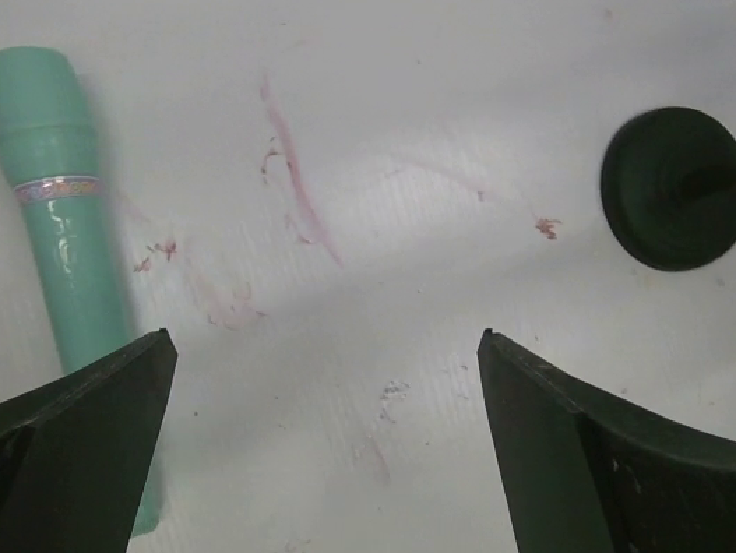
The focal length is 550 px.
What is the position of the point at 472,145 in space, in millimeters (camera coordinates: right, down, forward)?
(64, -80, 339)

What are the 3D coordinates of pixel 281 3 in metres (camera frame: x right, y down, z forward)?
(-0.050, -0.157, 0.311)

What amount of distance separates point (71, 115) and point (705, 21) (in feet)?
1.369

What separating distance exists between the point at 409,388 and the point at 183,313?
135mm

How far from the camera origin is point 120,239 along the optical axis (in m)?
0.282

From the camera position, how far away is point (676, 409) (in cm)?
36.9

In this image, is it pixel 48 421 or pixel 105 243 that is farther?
pixel 105 243

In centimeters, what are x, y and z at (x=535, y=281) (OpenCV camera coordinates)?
(10.5, 0.3, 34.6)

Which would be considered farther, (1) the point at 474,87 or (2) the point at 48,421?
(1) the point at 474,87

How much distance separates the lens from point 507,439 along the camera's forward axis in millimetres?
125

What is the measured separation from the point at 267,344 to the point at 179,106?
0.138 metres

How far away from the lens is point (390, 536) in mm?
313

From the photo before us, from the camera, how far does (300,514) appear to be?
11.82 inches

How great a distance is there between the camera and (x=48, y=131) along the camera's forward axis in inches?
9.42

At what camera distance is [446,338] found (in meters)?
0.328

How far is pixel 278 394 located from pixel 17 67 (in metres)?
0.202

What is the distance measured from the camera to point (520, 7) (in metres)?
0.353

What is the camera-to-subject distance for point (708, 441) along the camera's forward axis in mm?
78

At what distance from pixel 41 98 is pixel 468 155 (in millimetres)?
231

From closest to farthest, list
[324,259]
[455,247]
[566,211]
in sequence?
[324,259], [455,247], [566,211]

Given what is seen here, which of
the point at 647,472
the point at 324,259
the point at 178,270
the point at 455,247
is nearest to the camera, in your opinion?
the point at 647,472

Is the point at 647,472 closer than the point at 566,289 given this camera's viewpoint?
Yes

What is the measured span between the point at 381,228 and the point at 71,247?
0.536ft
